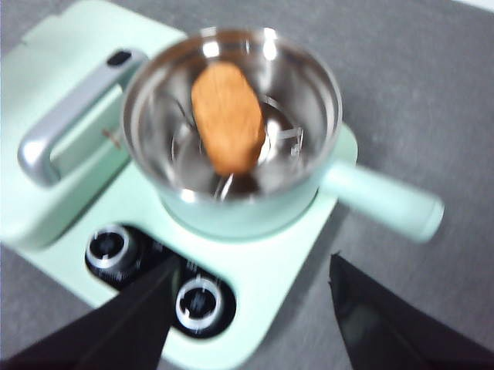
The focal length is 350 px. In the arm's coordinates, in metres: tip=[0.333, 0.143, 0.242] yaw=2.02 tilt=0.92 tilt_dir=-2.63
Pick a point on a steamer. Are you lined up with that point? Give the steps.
Steamer: pixel (247, 210)
Going straight down, the gripper lands at: (271, 345)
Gap right in the image ~ -0.010 m
Gap up in the image ~ 0.065 m
Image right, in the arm's axes = (cos(yaw), sin(yaw)) = (cos(2.02), sin(2.02)) = (-0.434, 0.901)
Image up, in the arm's axes = (-sin(yaw), cos(yaw)) = (-0.901, -0.434)
Move = gap right * image right + gap up * image up = -0.010 * (-0.434, 0.901) + 0.065 * (-0.901, -0.434) = (-0.054, -0.037) m
Goal = tip + move = (0.333, 0.143) + (-0.054, -0.037) = (0.279, 0.106) m
Length of the move = sqrt((-0.054)**2 + (-0.037)**2) = 0.065 m
Lined up (within 0.02 m)? 0.065 >= 0.02, so no
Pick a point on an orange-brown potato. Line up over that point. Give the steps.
Orange-brown potato: pixel (225, 116)
Going straight down, the gripper lands at: (271, 345)
Gap right in the image ~ -0.025 m
Gap up in the image ~ 0.131 m
Image right, in the arm's axes = (cos(yaw), sin(yaw)) = (cos(2.02), sin(2.02)) = (-0.434, 0.901)
Image up, in the arm's axes = (-sin(yaw), cos(yaw)) = (-0.901, -0.434)
Move = gap right * image right + gap up * image up = -0.025 * (-0.434, 0.901) + 0.131 * (-0.901, -0.434) = (-0.107, -0.079) m
Goal = tip + move = (0.333, 0.143) + (-0.107, -0.079) = (0.226, 0.064) m
Length of the move = sqrt((-0.107)**2 + (-0.079)**2) = 0.133 m
Lined up to begin with (within 0.02 m)? 0.133 >= 0.02, so no
